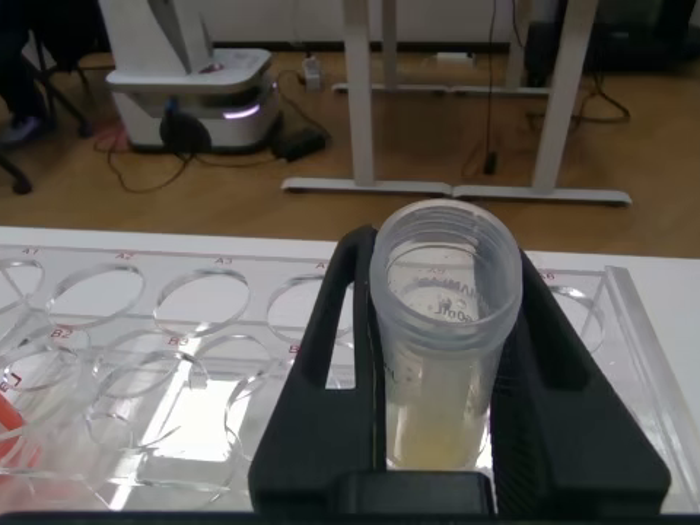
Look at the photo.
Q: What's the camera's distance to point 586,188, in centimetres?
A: Depth: 160.2 cm.
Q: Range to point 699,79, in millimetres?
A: Estimated at 2304 mm.
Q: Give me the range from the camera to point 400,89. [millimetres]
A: Estimated at 2378 mm.
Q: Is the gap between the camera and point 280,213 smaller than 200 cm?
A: Yes.
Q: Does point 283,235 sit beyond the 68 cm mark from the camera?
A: Yes.
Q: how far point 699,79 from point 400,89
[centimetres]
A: It comes to 156.4 cm.
